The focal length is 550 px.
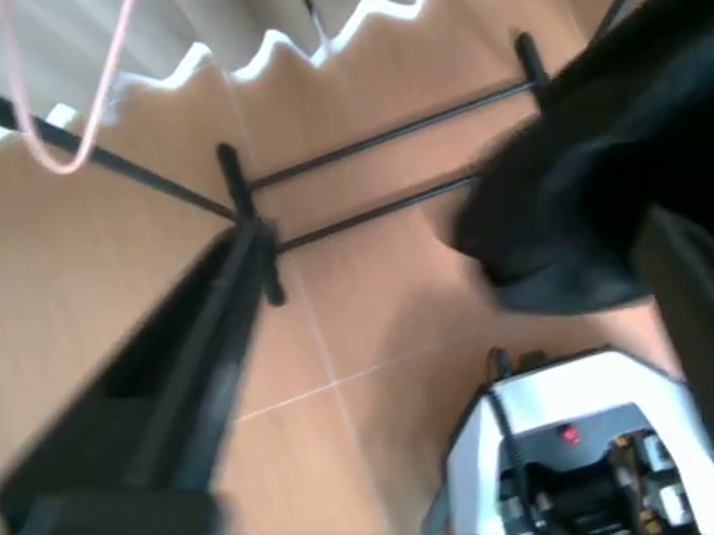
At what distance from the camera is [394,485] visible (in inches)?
49.17

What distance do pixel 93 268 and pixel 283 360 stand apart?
0.51 metres

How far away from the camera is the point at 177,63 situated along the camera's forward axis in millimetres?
1307

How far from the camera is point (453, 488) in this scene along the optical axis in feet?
3.29

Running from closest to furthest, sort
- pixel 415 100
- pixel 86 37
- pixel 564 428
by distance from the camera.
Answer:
1. pixel 564 428
2. pixel 86 37
3. pixel 415 100

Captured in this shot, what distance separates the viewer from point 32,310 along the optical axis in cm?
139.8

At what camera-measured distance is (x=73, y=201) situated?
1.41 meters

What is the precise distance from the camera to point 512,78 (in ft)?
4.19

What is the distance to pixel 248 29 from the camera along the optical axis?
124.3 cm

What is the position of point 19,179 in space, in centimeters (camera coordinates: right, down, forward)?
(-82.7, -22.0, 144.0)

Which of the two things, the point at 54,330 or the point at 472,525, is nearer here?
the point at 472,525

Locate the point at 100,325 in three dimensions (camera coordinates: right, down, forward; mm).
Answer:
(-601, 136, 1370)

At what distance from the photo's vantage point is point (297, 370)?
130.3 centimetres

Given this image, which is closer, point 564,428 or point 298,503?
point 564,428

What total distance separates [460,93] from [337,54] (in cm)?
31.6

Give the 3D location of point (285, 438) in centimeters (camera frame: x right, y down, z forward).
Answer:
(-16.0, 39.0, 129.4)

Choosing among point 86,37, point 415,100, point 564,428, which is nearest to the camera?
point 564,428

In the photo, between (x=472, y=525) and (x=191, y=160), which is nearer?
(x=472, y=525)

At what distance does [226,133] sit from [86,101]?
0.33 m

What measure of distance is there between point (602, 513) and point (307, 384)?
67.2 centimetres

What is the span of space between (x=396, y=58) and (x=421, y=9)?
139 mm

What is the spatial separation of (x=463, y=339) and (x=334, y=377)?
312 millimetres

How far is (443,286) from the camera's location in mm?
1268
